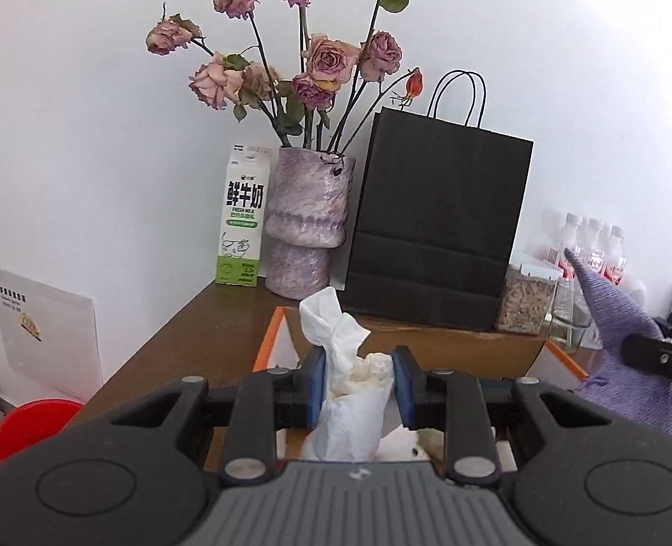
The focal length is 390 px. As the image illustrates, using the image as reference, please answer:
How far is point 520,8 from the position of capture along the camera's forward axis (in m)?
0.569

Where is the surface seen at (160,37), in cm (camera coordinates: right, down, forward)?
(-25.9, -33.2, 44.7)

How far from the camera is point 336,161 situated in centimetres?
56.8

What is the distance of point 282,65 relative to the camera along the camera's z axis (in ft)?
2.095

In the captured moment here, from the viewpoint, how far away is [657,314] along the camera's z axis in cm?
71.6

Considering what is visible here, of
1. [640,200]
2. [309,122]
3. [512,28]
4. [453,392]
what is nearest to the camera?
[453,392]

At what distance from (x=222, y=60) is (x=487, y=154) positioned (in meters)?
0.415

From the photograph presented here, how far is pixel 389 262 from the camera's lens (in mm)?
611

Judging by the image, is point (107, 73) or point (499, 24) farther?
point (107, 73)

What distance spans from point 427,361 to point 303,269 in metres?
0.272

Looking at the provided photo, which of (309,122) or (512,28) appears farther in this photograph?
(512,28)

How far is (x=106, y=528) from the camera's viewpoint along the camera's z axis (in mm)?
41

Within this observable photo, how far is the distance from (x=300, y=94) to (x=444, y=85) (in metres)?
0.297

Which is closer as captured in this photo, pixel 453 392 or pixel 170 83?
pixel 453 392

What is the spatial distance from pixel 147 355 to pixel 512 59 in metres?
0.761

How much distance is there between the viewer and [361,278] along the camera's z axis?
0.618 meters

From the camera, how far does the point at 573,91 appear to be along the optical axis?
60.7 cm

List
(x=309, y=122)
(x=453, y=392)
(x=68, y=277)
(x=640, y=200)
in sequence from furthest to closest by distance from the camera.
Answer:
1. (x=68, y=277)
2. (x=640, y=200)
3. (x=309, y=122)
4. (x=453, y=392)

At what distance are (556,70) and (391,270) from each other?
51.6 centimetres

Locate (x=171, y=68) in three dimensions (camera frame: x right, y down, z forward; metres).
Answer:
(-0.332, -0.397, 0.651)

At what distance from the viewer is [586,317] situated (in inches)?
23.38

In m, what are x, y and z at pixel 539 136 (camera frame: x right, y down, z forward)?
(0.383, -0.258, 0.639)

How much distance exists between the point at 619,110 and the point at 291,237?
0.710 meters
